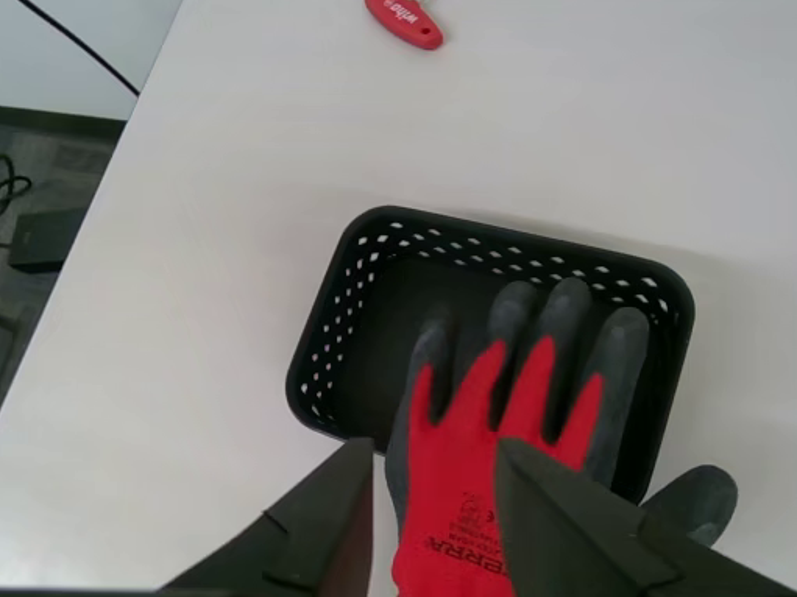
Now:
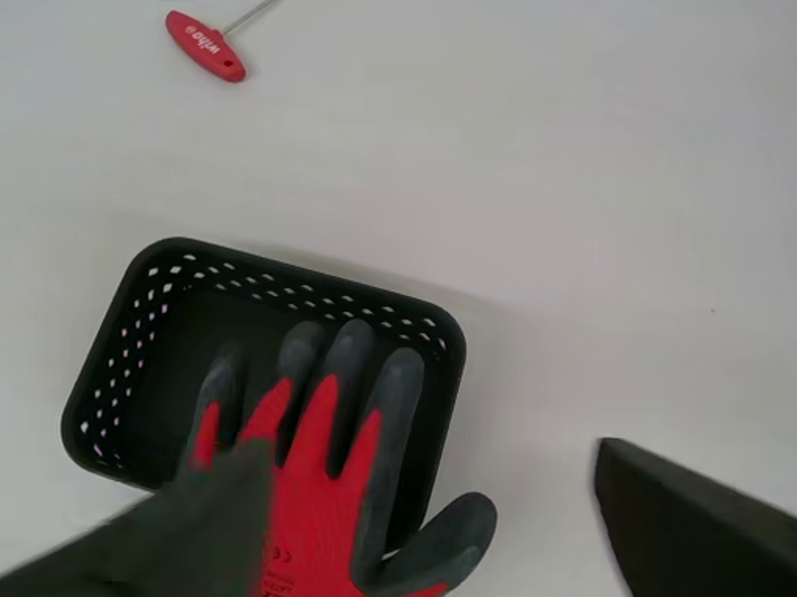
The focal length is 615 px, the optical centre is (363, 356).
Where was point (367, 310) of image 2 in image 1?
[578, 272]
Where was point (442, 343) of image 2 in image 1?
[663, 305]
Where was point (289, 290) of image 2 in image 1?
[495, 254]
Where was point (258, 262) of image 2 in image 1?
[464, 226]
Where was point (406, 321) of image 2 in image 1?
[622, 282]
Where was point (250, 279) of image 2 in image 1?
[455, 245]
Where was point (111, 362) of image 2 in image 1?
[326, 328]
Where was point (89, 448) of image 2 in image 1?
[309, 408]
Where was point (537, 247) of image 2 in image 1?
[778, 194]
